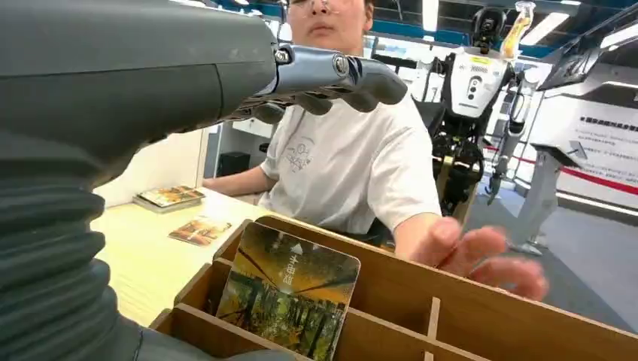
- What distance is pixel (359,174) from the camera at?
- 601 millimetres
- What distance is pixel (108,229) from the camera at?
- 385 millimetres
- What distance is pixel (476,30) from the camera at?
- 1785 millimetres
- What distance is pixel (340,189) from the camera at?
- 612 millimetres
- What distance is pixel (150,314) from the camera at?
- 276 millimetres
